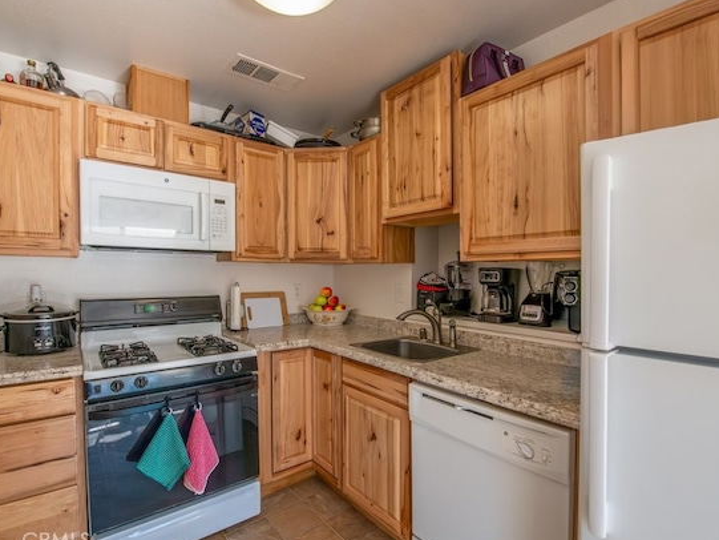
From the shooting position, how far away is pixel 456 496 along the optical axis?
4.58ft

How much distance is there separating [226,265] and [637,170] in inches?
91.6

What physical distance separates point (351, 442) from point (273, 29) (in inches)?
81.6

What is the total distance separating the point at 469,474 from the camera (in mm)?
1347

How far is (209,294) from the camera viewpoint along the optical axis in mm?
2460

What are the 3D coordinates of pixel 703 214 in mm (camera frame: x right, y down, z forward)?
(726, -116, 776)

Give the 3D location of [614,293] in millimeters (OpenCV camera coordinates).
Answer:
(618, 56, 889)

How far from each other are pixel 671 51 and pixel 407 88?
114 centimetres

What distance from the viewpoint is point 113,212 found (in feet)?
5.99

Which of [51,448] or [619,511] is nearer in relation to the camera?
[619,511]

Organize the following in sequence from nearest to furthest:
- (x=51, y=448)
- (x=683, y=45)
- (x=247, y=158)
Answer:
(x=683, y=45) → (x=51, y=448) → (x=247, y=158)

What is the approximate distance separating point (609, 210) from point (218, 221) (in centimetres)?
194

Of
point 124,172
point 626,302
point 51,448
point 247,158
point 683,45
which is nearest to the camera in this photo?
point 626,302

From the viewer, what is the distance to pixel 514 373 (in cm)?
148

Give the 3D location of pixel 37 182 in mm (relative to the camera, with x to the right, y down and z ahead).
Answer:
(-1525, -412, 1686)

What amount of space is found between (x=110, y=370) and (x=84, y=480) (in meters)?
0.48

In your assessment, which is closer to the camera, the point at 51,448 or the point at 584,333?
the point at 584,333

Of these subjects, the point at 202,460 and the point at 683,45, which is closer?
the point at 683,45

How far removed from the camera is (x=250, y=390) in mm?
1905

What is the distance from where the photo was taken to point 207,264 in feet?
8.09

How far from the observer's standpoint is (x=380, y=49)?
1.84m

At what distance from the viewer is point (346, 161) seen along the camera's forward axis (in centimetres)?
249

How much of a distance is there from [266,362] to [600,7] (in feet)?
7.64
